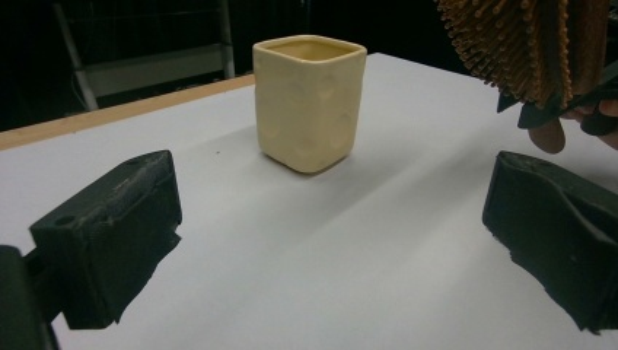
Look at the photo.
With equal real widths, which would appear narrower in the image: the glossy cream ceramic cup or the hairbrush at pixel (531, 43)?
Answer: The glossy cream ceramic cup.
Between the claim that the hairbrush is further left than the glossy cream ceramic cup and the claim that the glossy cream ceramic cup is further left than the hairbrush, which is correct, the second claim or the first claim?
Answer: The second claim.
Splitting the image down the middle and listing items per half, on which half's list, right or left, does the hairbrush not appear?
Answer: Left.
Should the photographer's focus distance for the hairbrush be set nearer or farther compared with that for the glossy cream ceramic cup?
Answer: Nearer.
